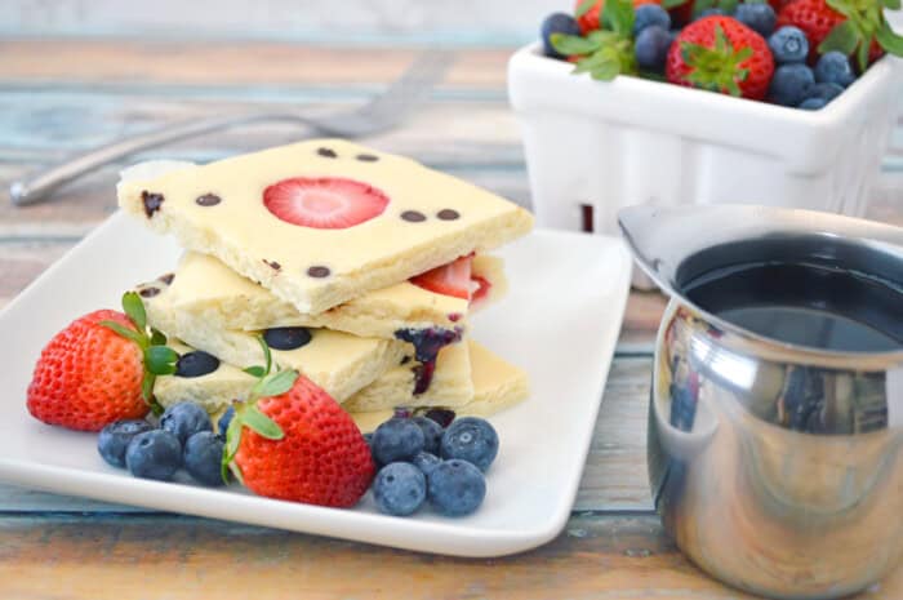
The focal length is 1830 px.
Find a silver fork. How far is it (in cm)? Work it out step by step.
Position in the image: (327, 124)
Endpoints: (9, 186), (446, 70)
Apparent size = sqrt((446 - 9)^2 + (186 - 70)^2) = 452 px
Real size ≈ 17.0 cm
Depth = focal length * real size / apparent size = 1830 * 17.0 / 452 = 68.8 cm
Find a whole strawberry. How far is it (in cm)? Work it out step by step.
Position in the image: (98, 370)
Endpoints: (34, 416), (155, 332)
Apparent size = sqrt((155 - 34)^2 + (416 - 332)^2) = 147 px
Real size ≈ 3.6 cm
Depth = focal length * real size / apparent size = 1830 * 3.6 / 147 = 44.8 cm
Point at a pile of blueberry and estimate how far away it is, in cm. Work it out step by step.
Position in the image: (432, 462)
Endpoints: (377, 474), (497, 452)
Apparent size = sqrt((497 - 377)^2 + (474 - 452)^2) = 122 px
Real size ≈ 2.9 cm
Depth = focal length * real size / apparent size = 1830 * 2.9 / 122 = 43.5 cm
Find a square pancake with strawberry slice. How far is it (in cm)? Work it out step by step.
Position in the image: (323, 217)
Endpoints: (121, 205), (528, 229)
Apparent size = sqrt((528 - 121)^2 + (229 - 205)^2) = 408 px
Real size ≈ 11.1 cm
Depth = focal length * real size / apparent size = 1830 * 11.1 / 408 = 49.8 cm
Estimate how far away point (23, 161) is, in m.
0.654
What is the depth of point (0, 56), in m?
0.776
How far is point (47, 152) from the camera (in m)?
0.663
